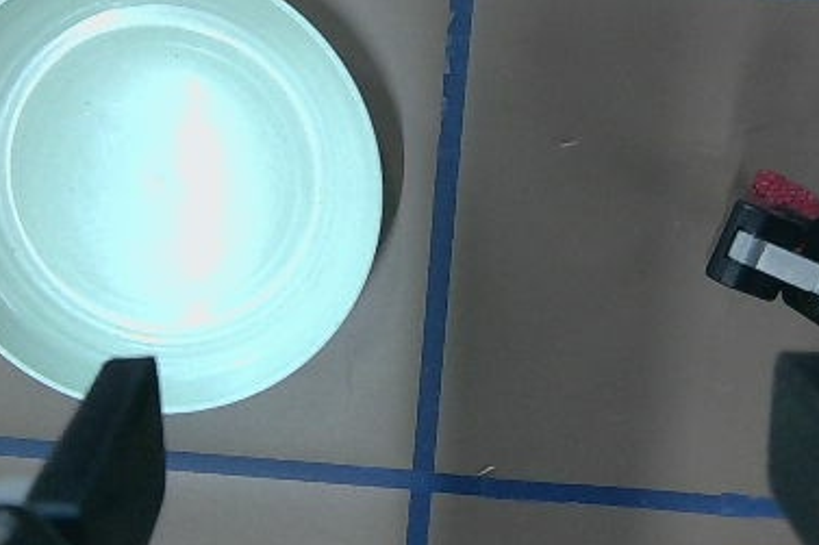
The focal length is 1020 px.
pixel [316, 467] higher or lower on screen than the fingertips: lower
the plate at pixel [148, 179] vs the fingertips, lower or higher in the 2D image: higher
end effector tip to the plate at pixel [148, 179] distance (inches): 12
